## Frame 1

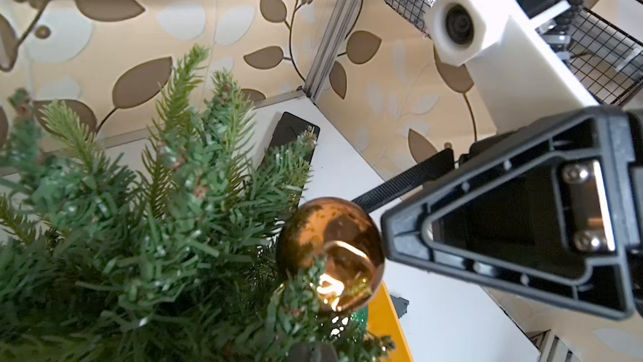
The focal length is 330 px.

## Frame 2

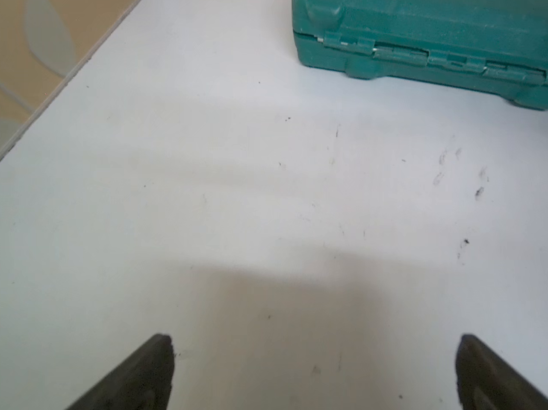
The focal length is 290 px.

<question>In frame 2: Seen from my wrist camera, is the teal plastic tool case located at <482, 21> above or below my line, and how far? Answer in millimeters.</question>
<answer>Go 94mm up.</answer>
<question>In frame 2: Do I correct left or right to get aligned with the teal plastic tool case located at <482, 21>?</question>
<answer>Easy: right.</answer>
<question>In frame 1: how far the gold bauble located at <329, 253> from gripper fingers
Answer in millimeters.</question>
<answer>Something like 34mm.</answer>
